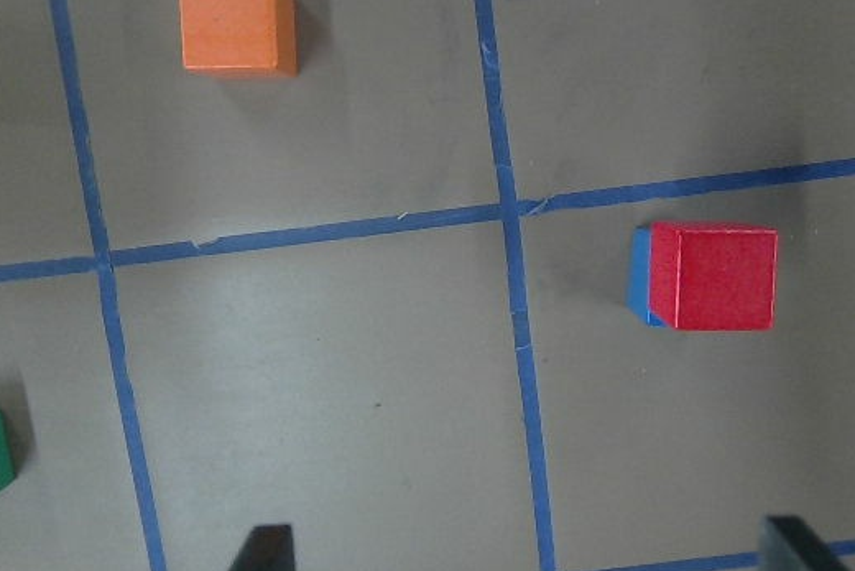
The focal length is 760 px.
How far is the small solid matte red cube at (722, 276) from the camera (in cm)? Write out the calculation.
Actual size: about 6.2 cm
Edges: (650, 276), (775, 276)
Apparent size = 775 - 650 = 125 px
Depth = focal length * actual size / apparent size = 760 * 6.2 / 125 = 37.7 cm
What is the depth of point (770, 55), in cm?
44.3
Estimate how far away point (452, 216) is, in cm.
45.5
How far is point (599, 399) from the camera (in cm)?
47.0
